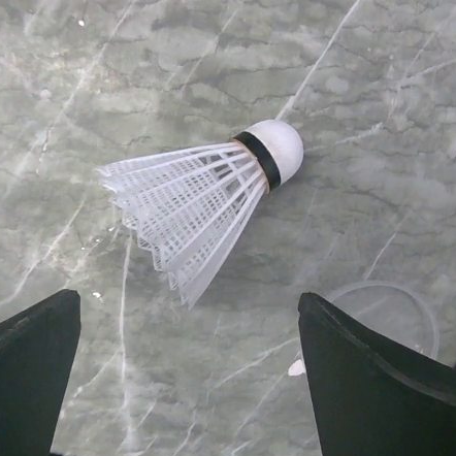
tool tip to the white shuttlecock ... 5.1 centimetres
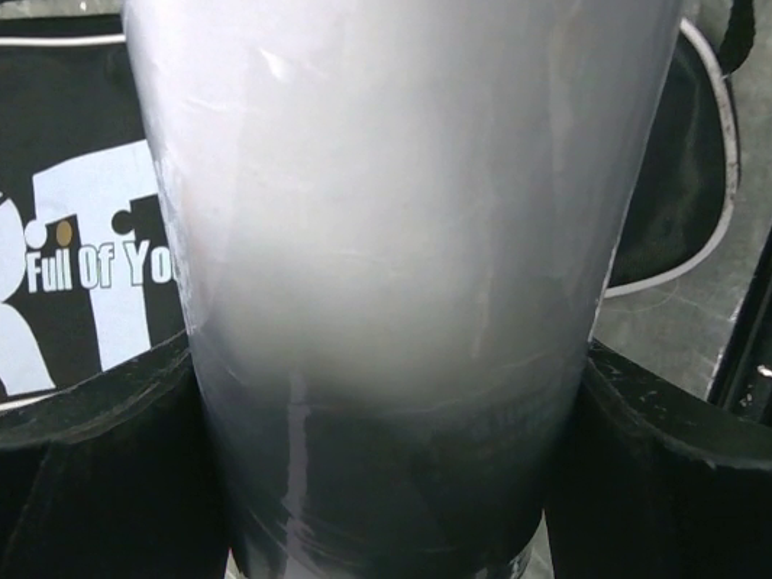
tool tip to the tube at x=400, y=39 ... 10.4 centimetres
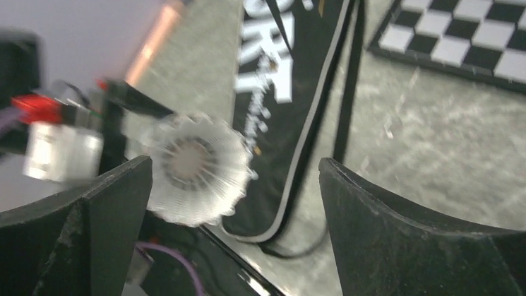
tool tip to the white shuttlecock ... 4.9 centimetres
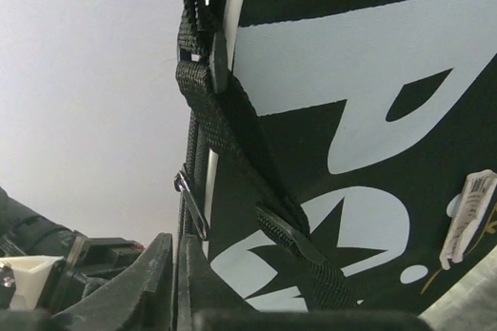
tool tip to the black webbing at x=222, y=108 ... 5.9 centimetres
